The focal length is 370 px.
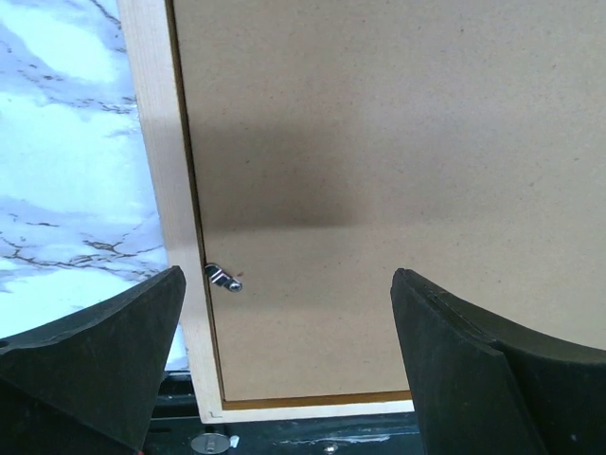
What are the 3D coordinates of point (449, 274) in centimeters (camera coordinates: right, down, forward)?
(8.4, 2.5, 21.7)

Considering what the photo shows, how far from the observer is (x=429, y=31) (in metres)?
0.144

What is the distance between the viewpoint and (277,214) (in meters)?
0.184

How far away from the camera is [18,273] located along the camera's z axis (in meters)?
0.190

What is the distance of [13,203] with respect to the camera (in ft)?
0.554

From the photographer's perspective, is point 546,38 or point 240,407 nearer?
point 546,38

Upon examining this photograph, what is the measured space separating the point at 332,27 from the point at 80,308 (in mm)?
195

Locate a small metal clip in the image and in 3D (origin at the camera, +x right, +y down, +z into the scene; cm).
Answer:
(222, 277), at (-4.5, 2.4, 20.0)

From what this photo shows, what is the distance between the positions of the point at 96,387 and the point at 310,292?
140 mm

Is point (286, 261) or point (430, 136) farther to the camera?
point (286, 261)

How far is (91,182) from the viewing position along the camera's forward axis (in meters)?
0.167

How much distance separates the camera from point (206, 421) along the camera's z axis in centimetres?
25.7

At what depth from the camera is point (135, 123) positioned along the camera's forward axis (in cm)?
15.4

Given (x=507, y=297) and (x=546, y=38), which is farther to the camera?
(x=507, y=297)

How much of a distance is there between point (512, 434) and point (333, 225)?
0.435ft

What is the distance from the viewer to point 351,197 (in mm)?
183

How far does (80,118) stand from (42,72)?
2.0 centimetres

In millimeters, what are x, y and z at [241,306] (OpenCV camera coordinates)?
(-37, 43, 215)
